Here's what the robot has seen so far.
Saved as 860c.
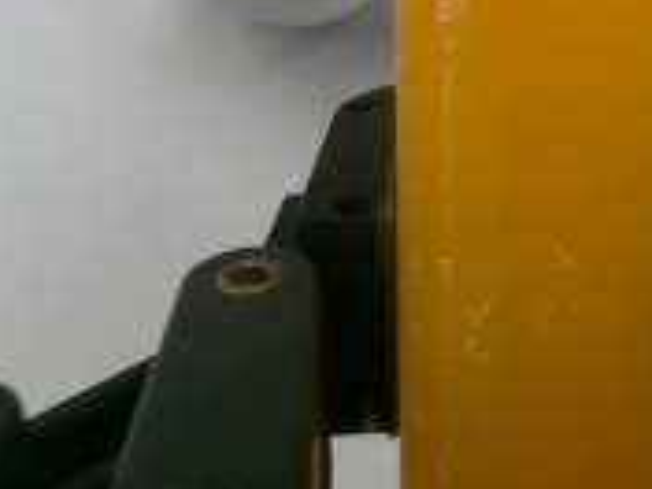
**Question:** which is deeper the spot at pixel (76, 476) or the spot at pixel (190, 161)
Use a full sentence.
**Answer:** Of the spot at pixel (76, 476) and the spot at pixel (190, 161), the more remote from the camera is the spot at pixel (190, 161).

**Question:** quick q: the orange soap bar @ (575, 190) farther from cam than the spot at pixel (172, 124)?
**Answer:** no

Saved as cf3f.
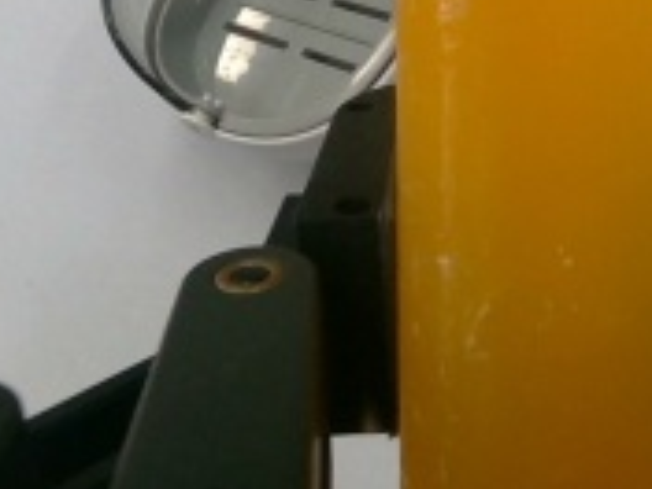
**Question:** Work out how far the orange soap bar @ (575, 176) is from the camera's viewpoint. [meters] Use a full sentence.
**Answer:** From the look of it, the orange soap bar @ (575, 176) is 0.071 m from the camera.

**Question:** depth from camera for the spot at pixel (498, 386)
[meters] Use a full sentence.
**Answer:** The camera depth at the spot at pixel (498, 386) is 0.072 m.

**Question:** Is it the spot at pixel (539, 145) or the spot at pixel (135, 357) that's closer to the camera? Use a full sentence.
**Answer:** Between the spot at pixel (539, 145) and the spot at pixel (135, 357), the one more in the foreground is the spot at pixel (539, 145).

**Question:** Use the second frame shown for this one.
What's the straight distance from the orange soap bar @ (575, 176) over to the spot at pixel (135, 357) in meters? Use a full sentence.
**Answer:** The 3D distance between the orange soap bar @ (575, 176) and the spot at pixel (135, 357) comes to 0.204 m.

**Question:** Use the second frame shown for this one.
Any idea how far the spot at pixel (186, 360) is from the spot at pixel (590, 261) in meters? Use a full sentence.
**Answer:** A string stretched from the spot at pixel (186, 360) to the spot at pixel (590, 261) would measure 0.036 m.

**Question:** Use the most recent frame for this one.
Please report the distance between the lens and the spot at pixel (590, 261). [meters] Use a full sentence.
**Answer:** The spot at pixel (590, 261) is at a depth of 0.071 m.

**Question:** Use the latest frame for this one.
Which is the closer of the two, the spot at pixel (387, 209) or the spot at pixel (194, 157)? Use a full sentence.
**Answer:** Comparing the spot at pixel (387, 209) and the spot at pixel (194, 157), the smaller distance from the camera belongs to the spot at pixel (387, 209).

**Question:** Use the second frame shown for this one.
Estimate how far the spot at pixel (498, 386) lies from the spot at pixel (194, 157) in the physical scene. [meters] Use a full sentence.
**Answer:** The vector from the spot at pixel (194, 157) to the spot at pixel (498, 386) has a length of 0.202 m.

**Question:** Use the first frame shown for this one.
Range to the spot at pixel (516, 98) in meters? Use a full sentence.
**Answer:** The camera depth at the spot at pixel (516, 98) is 0.072 m.

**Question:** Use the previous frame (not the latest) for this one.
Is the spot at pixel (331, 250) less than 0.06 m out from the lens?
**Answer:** no

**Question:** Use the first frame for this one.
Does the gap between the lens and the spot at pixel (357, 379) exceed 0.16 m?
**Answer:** no

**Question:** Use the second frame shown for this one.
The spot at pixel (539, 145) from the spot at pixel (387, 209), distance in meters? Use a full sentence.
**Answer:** The spot at pixel (539, 145) and the spot at pixel (387, 209) are 0.020 m apart.

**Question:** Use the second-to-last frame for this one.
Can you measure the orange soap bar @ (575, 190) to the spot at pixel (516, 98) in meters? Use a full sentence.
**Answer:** Measured in 3D, the distance from the orange soap bar @ (575, 190) to the spot at pixel (516, 98) is 0.010 m.

